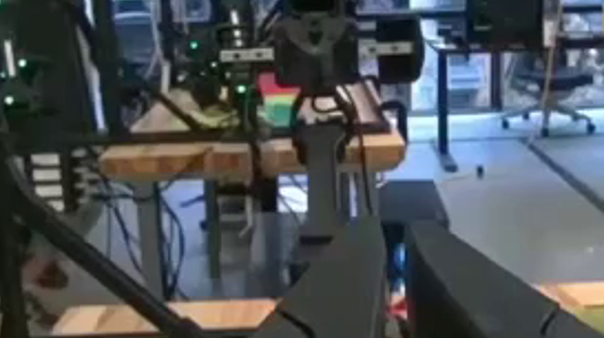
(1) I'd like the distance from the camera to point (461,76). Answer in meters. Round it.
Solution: About 4.94 meters
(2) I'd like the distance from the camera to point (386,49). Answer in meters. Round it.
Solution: About 0.64 meters
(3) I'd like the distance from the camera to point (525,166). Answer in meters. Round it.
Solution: About 4.37 meters
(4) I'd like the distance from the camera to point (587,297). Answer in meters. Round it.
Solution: About 0.95 meters
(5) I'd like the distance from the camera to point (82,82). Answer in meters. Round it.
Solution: About 2.06 meters
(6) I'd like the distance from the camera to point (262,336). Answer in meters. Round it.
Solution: About 0.07 meters
